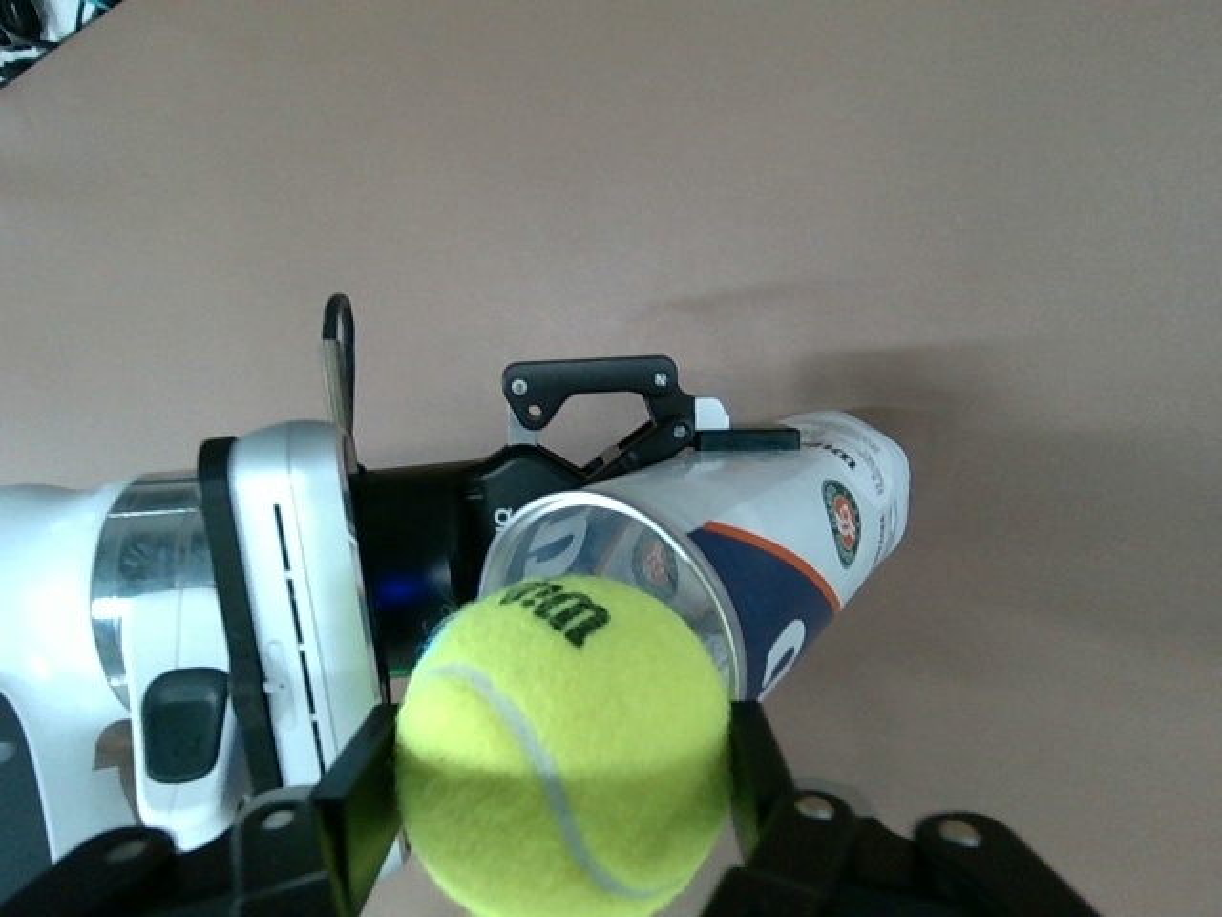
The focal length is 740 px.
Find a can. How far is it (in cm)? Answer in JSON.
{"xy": [757, 543], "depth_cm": 19.5}
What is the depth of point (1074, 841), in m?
0.318
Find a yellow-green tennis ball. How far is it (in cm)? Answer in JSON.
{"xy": [562, 749], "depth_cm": 11.7}
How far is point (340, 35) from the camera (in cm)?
48.1
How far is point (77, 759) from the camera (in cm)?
21.9
